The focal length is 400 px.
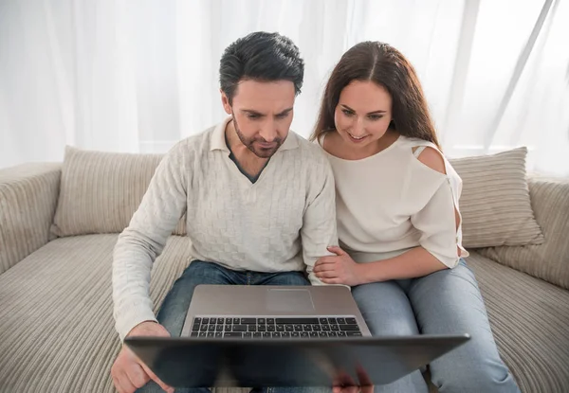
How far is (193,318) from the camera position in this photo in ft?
2.77

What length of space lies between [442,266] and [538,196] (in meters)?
0.65

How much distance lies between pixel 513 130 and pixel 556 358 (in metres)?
1.36

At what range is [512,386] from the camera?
0.90 m

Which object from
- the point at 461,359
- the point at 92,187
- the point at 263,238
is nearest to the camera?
the point at 461,359

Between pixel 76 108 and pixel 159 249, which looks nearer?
pixel 159 249

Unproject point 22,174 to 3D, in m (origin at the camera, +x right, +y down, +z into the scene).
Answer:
(-1.00, -0.08, 1.51)

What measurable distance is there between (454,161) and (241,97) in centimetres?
101

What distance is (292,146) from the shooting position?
43.3 inches

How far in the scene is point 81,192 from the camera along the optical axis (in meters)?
1.58

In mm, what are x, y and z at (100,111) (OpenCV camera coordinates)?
(-839, -388, 1807)

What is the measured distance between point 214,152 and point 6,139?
141 centimetres

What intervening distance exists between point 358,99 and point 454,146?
122cm

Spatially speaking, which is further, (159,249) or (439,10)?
(439,10)

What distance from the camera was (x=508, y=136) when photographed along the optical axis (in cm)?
207

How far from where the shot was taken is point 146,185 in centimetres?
159

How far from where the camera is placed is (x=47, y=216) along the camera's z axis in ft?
5.17

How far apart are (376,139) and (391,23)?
0.95 meters

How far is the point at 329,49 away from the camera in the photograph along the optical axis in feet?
5.98

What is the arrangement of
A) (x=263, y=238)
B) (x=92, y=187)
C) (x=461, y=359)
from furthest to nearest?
(x=92, y=187)
(x=263, y=238)
(x=461, y=359)

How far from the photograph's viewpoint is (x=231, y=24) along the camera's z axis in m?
1.75

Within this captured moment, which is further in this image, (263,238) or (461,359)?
(263,238)

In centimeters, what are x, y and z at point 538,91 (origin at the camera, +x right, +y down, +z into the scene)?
(128, -53, 201)
